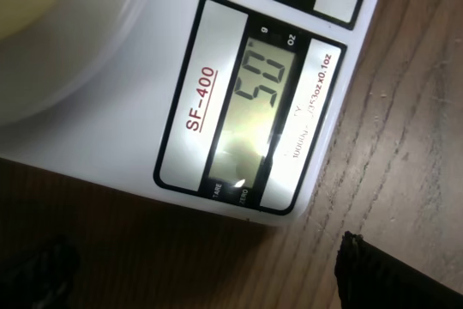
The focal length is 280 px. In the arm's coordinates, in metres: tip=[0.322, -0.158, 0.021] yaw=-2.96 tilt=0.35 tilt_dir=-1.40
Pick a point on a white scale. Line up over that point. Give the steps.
White scale: at (194, 128)
Spot straight below the gripper: (207, 222)
Error right in the image ≈ -0.004 m
Error up in the image ≈ 0.042 m
Image right, in the arm's axes = (cos(yaw), sin(yaw)) = (cos(-2.96), sin(-2.96)) = (-0.984, -0.181)
Image up, in the arm's axes = (-sin(yaw), cos(yaw)) = (0.181, -0.984)
Move = error right * image right + error up * image up = -0.004 * (-0.984, -0.181) + 0.042 * (0.181, -0.984) = (0.012, -0.041) m
Target = tip + move = (0.322, -0.158) + (0.012, -0.041) = (0.334, -0.199) m
Distance to move = sqrt(0.012^2 + (-0.041)^2) = 0.043 m
Already lined up (within 0.02 m)? 0.043 >= 0.02, so no
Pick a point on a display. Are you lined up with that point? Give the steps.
Display: at (266, 63)
Spot straight below the gripper: (207, 222)
Error right in the image ≈ 0.021 m
Error up in the image ≈ 0.065 m
Image right, in the arm's axes = (cos(yaw), sin(yaw)) = (cos(-2.96), sin(-2.96)) = (-0.984, -0.181)
Image up, in the arm's axes = (-sin(yaw), cos(yaw)) = (0.181, -0.984)
Move = error right * image right + error up * image up = 0.021 * (-0.984, -0.181) + 0.065 * (0.181, -0.984) = (-0.009, -0.068) m
Target = tip + move = (0.322, -0.158) + (-0.009, -0.068) = (0.313, -0.226) m
Distance to move = sqrt((-0.009)^2 + (-0.068)^2) = 0.069 m
Lined up (within 0.02 m)? 0.069 >= 0.02, so no
